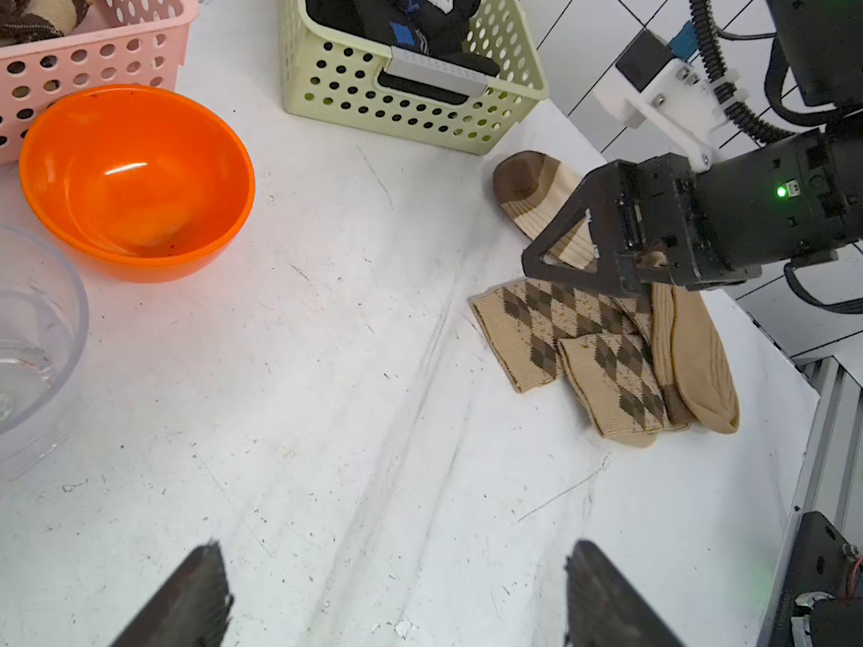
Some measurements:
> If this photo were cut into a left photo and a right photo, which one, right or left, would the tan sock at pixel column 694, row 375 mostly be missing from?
left
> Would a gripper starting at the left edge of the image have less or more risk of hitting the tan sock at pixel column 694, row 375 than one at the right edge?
less
